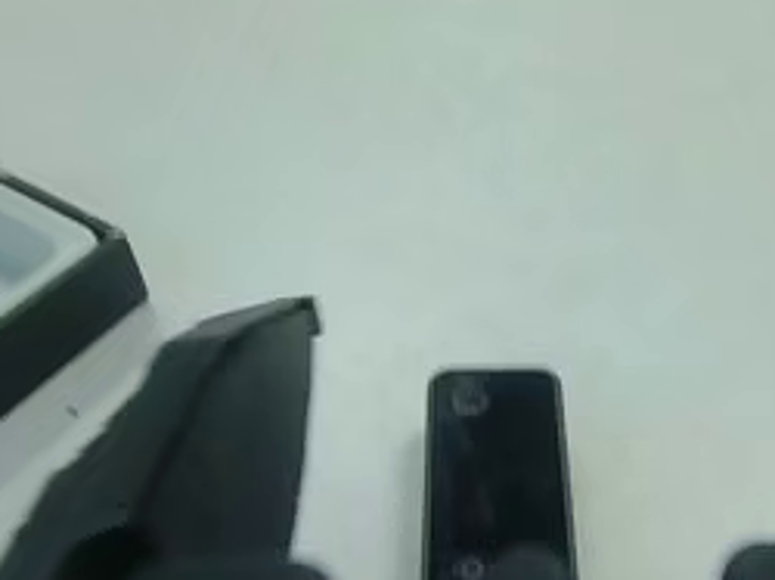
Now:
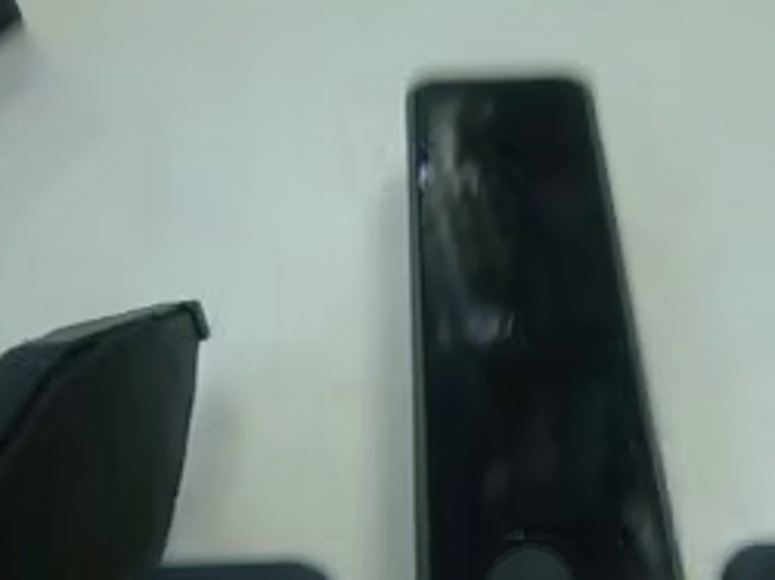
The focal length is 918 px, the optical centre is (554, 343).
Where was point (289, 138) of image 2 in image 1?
[346, 401]
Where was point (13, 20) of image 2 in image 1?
[142, 301]
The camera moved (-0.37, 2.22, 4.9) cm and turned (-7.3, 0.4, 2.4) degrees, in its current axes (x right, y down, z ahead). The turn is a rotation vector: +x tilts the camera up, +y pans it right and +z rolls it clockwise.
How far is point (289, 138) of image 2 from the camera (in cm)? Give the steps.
In image 1: (346, 401)
Lens distortion: small
Corrected for the turn = (346, 401) rotated by (7.3, -0.4, -2.4) degrees = (340, 293)
Parallax in y = 293 − 138 = 155 px
Pixels from centre = 293 − 343 = -50 px
Depth = (focal length × move down − pixels from centre × move ahead) / parallax = (918 × 2.22 − (-50) × 4.9) / 155 = (2037.96 − (-245)) / 155 = 2282.96 / 155 = 14.7 cm
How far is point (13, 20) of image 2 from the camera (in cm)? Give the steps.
In image 1: (142, 301)
Lens distortion: small
Corrected for the turn = (142, 301) rotated by (7.3, -0.4, -2.4) degrees = (125, 200)
Parallax in y = 200 − 20 = 180 px
Pixels from centre = 200 − 343 = -143 px
Depth = (focal length × move down − pixels from centre × move ahead) / parallax = (918 × 2.22 − (-143) × 4.9) / 180 = (2037.96 − (-700.7)) / 180 = 2738.66 / 180 = 15.2 cm
